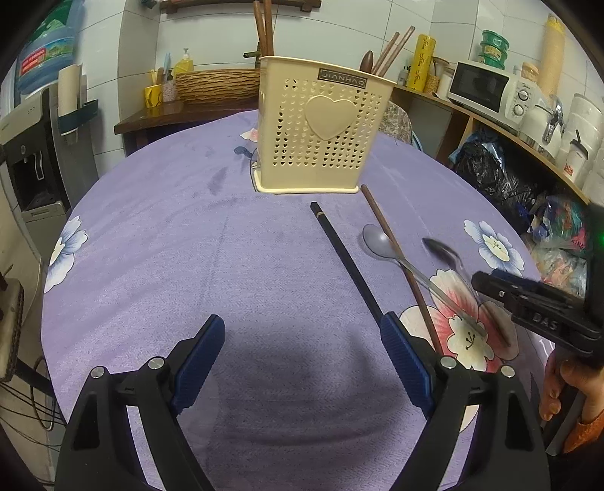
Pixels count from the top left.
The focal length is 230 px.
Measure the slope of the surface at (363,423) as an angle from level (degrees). 0
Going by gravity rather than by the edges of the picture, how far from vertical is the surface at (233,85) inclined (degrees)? 12
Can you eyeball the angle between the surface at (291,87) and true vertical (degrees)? 2
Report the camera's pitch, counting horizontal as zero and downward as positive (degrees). 44
